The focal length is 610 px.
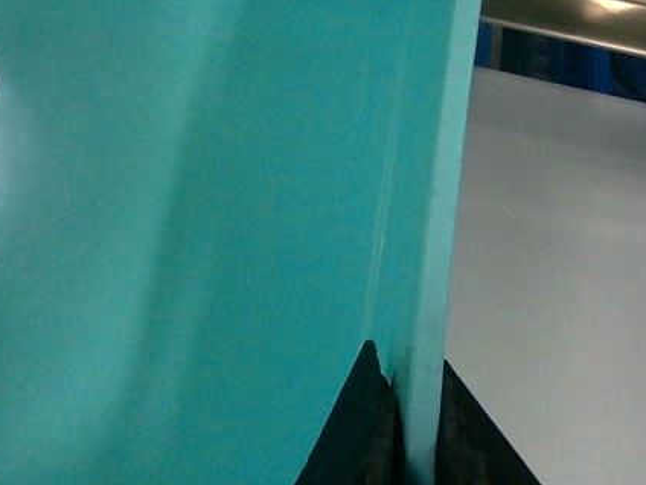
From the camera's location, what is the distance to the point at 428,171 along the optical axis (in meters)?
0.090

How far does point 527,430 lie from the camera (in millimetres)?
261

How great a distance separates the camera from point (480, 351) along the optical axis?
271mm

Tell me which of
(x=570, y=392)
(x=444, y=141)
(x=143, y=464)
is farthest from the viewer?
(x=570, y=392)

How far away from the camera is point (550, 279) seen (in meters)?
0.284

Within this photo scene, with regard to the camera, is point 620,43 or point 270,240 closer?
point 270,240

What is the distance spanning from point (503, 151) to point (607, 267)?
7.4 cm

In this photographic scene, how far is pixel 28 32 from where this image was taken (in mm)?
198

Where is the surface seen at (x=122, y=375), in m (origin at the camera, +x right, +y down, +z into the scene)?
(-0.057, 0.038, 0.179)

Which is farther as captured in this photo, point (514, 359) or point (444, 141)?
point (514, 359)

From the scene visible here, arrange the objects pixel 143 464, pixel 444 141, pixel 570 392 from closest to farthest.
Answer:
pixel 444 141
pixel 143 464
pixel 570 392

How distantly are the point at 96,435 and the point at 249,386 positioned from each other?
0.044 m

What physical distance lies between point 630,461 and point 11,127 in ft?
0.888

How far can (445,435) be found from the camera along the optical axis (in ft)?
0.252

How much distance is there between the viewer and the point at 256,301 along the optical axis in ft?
0.596

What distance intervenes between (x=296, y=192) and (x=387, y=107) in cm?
3.8

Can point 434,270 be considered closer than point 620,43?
Yes

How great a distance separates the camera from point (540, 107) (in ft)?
1.018

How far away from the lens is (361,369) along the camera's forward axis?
8.7cm

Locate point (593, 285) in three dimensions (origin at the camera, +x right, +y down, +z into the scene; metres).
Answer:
(0.127, 0.020, 0.285)

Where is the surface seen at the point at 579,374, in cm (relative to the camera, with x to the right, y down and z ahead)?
(11.4, 5.9, 27.1)

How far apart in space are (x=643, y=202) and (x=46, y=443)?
0.914 ft
